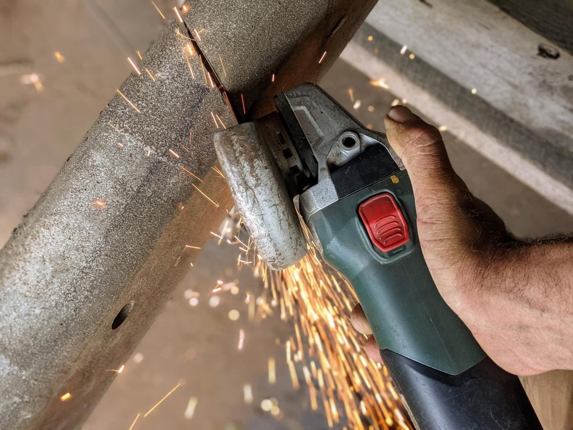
**Question:** Tell me the distance from the viewpoint to pixel 399,279. Use cm.
**Answer:** 39.2 centimeters

**Question:** Check whether the distance from the camera to the red paddle switch at pixel 384,221 is below 20 centimeters. Write 1 for yes and 0 for no.
**Answer:** 0

**Question:** Estimate depth: pixel 358,172. Use cm.
**Answer:** 39.2 centimeters

**Question:** What distance is pixel 260,38 from the camera at? Use cm.
**Answer:** 40.5 centimeters

**Question:** Where along the depth axis is pixel 490,307, counting from the camera? Use cm.
**Answer:** 37.9 centimeters

